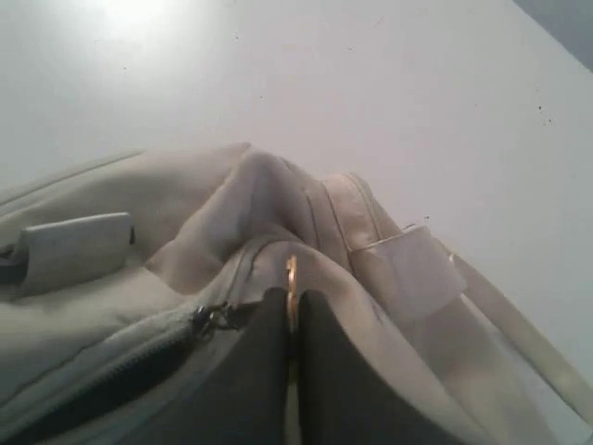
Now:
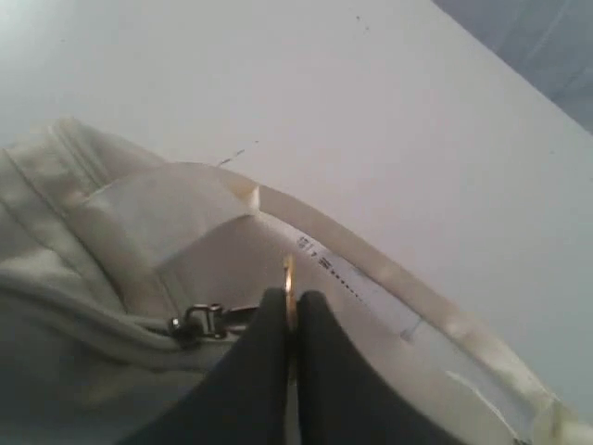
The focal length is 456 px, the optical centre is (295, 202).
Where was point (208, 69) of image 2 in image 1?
[396, 139]
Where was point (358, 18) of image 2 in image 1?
[554, 106]
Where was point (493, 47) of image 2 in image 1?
out of view
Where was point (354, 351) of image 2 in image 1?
on the gripper
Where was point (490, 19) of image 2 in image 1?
out of view
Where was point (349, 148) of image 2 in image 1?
[538, 240]
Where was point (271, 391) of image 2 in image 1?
on the gripper
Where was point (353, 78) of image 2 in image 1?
[546, 167]
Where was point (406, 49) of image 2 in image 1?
out of view
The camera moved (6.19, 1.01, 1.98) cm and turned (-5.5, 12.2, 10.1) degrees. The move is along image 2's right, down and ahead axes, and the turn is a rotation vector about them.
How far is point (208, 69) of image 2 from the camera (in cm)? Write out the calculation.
In image 1: (396, 139)
Lens distortion: small
With the camera's turn undone = (396, 139) rotated by (5.5, -12.2, -10.1) degrees = (282, 87)
Shift in x = 282 − 208 = 74 px
Pixels from centre = 282 − 295 = -13 px
Depth = (focal length × move right − pixels from centre × move ahead) ÷ shift = (456 × 6.19 − (-13) × 1.98) ÷ 74 = (2822.64 − (-25.74)) ÷ 74 = 2848.38 ÷ 74 = 38.5 cm
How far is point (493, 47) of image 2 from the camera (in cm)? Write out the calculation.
In image 1: out of view, so can't triangulate
Estimated depth ≈ 47.1 cm
